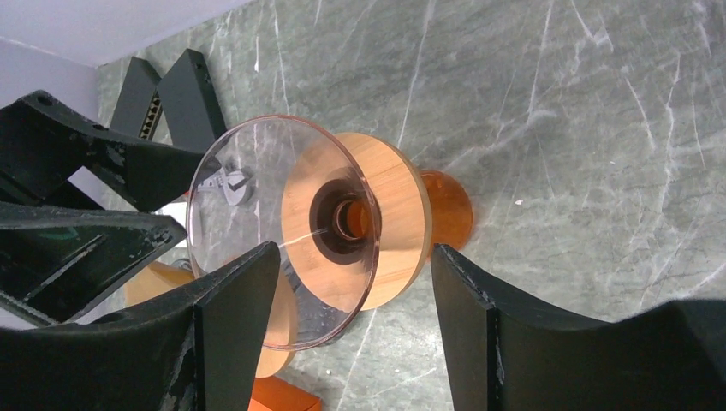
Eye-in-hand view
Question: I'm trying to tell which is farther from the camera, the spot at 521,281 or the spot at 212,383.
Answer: The spot at 521,281 lies farther out.

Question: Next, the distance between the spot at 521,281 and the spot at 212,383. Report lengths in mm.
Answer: Around 294 millimeters, point to point.

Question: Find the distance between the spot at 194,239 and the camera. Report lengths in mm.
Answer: It's about 202 millimeters away.

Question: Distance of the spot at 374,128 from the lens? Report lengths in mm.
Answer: I'd estimate 402 millimeters.

